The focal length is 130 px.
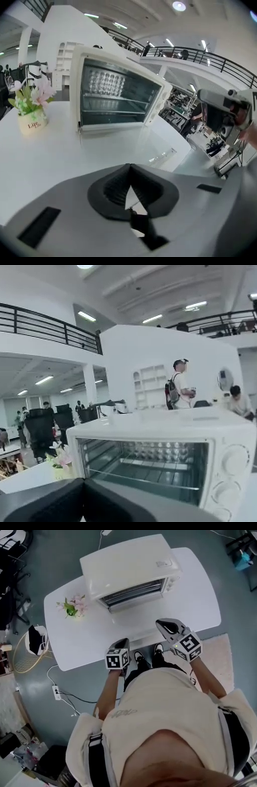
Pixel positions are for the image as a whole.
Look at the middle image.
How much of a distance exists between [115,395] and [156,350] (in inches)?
73.16

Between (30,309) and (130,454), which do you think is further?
(30,309)

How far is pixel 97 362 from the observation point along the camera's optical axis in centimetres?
426.3

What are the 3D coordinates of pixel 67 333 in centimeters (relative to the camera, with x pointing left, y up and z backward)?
(167.5, 183.0, -346.1)

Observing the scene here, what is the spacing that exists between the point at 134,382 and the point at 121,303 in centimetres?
501.2

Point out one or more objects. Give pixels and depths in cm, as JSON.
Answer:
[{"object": "oven", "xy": [170, 449], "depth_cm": 45.9}]

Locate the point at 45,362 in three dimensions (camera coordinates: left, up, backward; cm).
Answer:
(240.9, 104.1, -340.0)

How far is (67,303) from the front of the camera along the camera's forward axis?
386.0cm

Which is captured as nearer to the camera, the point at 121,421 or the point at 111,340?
the point at 121,421

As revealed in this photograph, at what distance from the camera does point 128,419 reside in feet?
1.28

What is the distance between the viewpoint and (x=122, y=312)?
727.0 centimetres

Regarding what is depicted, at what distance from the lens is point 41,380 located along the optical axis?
424.3 centimetres

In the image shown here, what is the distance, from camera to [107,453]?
44.6 cm

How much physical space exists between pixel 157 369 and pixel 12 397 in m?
6.66

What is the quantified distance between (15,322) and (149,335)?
3.53m

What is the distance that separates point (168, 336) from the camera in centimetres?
377.8

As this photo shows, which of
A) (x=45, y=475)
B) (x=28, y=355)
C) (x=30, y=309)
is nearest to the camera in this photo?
(x=45, y=475)

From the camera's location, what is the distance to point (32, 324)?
2528 mm
